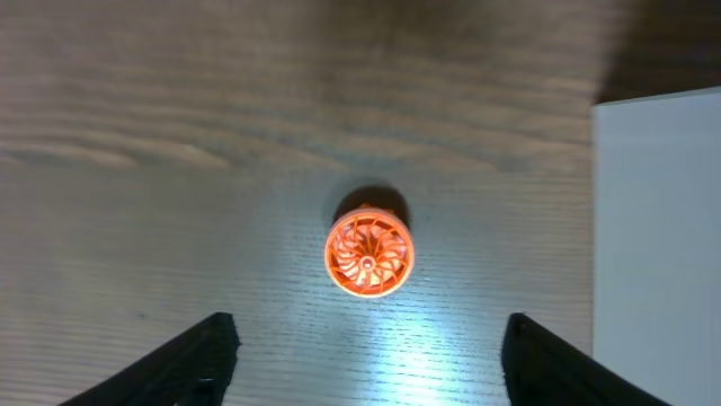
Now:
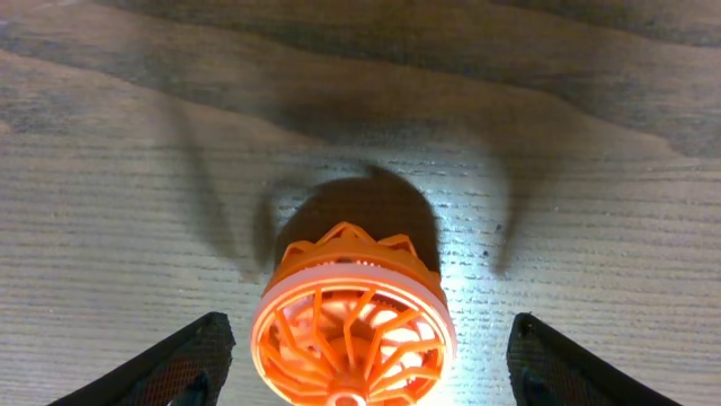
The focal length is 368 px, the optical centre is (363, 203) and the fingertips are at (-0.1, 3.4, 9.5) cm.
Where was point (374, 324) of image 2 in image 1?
[378, 235]
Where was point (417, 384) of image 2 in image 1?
[399, 269]
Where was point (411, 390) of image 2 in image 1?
[396, 273]
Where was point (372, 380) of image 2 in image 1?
[378, 254]
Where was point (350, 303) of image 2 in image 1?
[369, 226]
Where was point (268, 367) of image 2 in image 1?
[331, 263]
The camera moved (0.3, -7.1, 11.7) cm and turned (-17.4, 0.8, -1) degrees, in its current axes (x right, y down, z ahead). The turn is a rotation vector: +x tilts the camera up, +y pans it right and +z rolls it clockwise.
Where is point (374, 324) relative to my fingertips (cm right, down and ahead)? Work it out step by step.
In image 1: (378, 235)
Lens distortion: small
Corrected for the turn = (378, 235) rotated by (17.4, -0.8, 1) degrees = (373, 122)
Disparity in y = 122 - 324 = -202 px
Pixels from centre = 122 - 203 = -81 px
Depth = (focal length * move down - pixels from centre * move ahead) / disparity = (368 * (-7.1) - (-81) * 11.7) / (-202) = (-2612.8 - (-947.7)) / (-202) = -1665.1 / (-202) = 8.2 cm
Right of the camera = (x - centre x) * depth / focal length = (374 - 363) * 8.2 / 368 = 0.2 cm
Down from the camera = (y - centre y) * depth / focal length = (324 - 203) * 8.2 / 368 = 2.7 cm
From the fingertips = (right, down, depth) - fingertips = (0.2, 2.7, 8.2) - (-0.1, 3.4, 9.5) = (0.3, -0.7, -1.3) cm
Between the fingers? maybe
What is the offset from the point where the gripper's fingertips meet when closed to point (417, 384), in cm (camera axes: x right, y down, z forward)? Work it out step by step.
In image 1: (399, 269)
Lens distortion: small
Corrected for the turn = (399, 269) rotated by (17.4, -0.8, 1) degrees = (393, 157)
Disparity in y = 157 - 384 = -227 px
Pixels from centre = 157 - 203 = -46 px
Depth = (focal length * move down - pixels from centre * move ahead) / disparity = (368 * (-7.1) - (-46) * 11.7) / (-227) = (-2612.8 - (-538.2)) / (-227) = -2074.6 / (-227) = 9.1 cm
Right of the camera = (x - centre x) * depth / focal length = (417 - 363) * 9.1 / 368 = 1.3 cm
Down from the camera = (y - centre y) * depth / focal length = (384 - 203) * 9.1 / 368 = 4.5 cm
From the fingertips = (right, down, depth) - fingertips = (1.3, 4.5, 9.1) - (-0.1, 3.4, 9.5) = (1.4, 1.1, -0.4) cm
Between the fingers? yes
